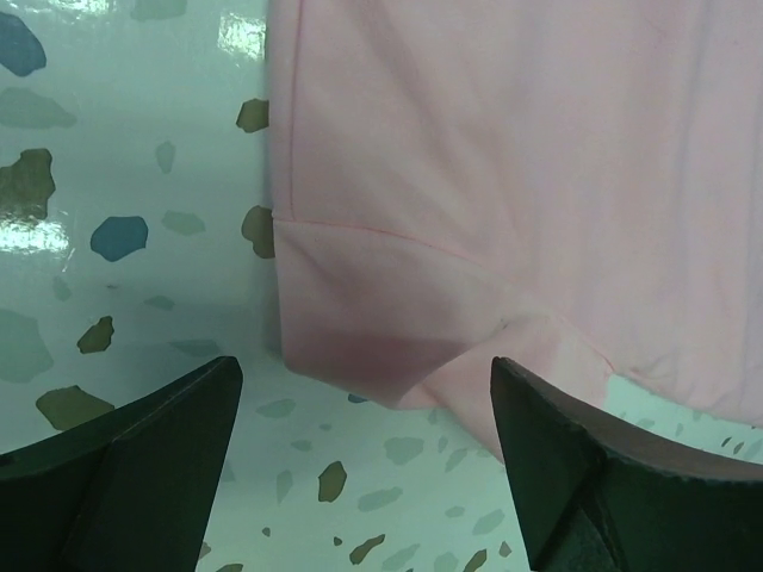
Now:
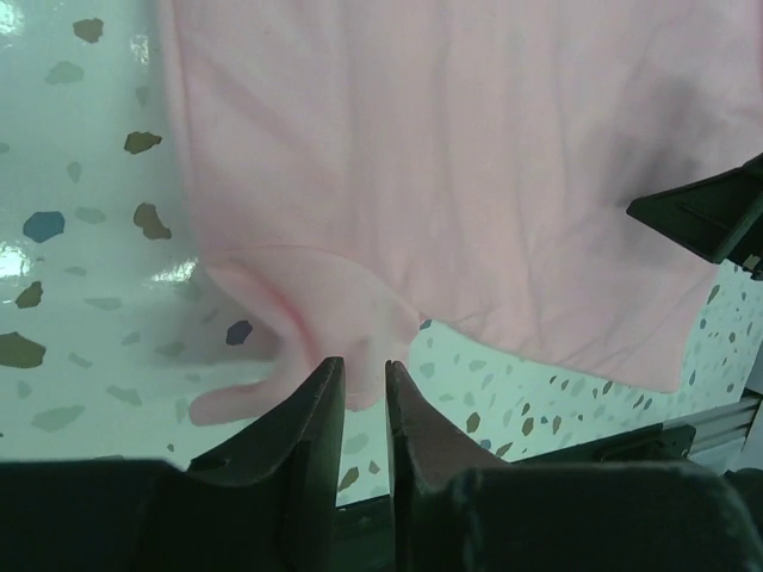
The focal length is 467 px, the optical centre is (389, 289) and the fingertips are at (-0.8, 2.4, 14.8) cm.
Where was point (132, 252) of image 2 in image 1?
[237, 276]
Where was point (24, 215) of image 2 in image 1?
[93, 221]
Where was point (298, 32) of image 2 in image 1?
out of view
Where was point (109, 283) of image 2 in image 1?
[203, 321]
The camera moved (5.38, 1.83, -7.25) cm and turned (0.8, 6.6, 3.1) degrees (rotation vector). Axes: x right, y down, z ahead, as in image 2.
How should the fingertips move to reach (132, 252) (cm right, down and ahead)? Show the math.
Same point in image 1: (237, 276)
Lens distortion: small
Corrected for the turn = (237, 276) rotated by (-0.8, -6.6, -3.1) degrees = (175, 292)
Disparity in x = 175 - 132 = 43 px
Pixels from centre = 175 - 389 = -214 px
Depth = (focal length * move right - pixels from centre * move ahead) / disparity = (467 * 5.38 - (-214) * (-7.25)) / 43 = (2512.46 - 1551.5) / 43 = 960.96 / 43 = 22.3 cm
Right of the camera = (x - centre x) * depth / focal length = (132 - 389) * 22.3 / 467 = -12.3 cm
Down from the camera = (y - centre y) * depth / focal length = (252 - 289) * 22.3 / 467 = -1.8 cm
Offset = (right, down, depth) - fingertips = (-12.3, -1.8, 22.3) - (-0.8, 2.4, 14.8) = (-11.5, -4.2, 7.5) cm
If I closed now, would that point be between the fingertips? no
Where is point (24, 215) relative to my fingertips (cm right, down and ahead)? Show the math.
Same point in image 1: (93, 221)
Lens distortion: small
Corrected for the turn = (93, 221) rotated by (-0.8, -6.6, -3.1) degrees = (8, 241)
Disparity in y = 241 - 215 = 26 px
Pixels from centre = 241 - 289 = -48 px
Depth = (focal length * move down - pixels from centre * move ahead) / disparity = (467 * 1.83 - (-48) * (-7.25)) / 26 = (854.61 - 348) / 26 = 506.61 / 26 = 19.5 cm
Right of the camera ~ -15.5 cm
Down from the camera ~ -3.2 cm
Offset = (right, down, depth) - fingertips = (-15.5, -3.2, 19.5) - (-0.8, 2.4, 14.8) = (-14.7, -5.6, 4.7) cm
If I closed now, would that point be between the fingertips? no
